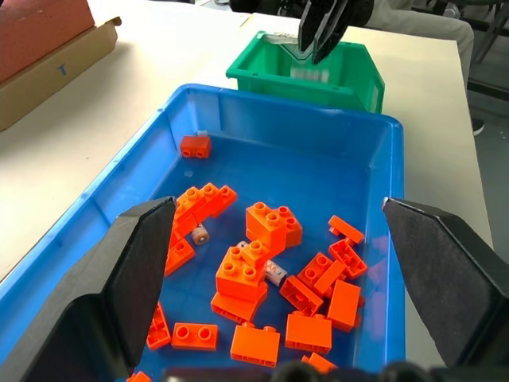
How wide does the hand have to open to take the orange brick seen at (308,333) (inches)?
0.8
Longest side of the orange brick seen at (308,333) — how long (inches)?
1.1
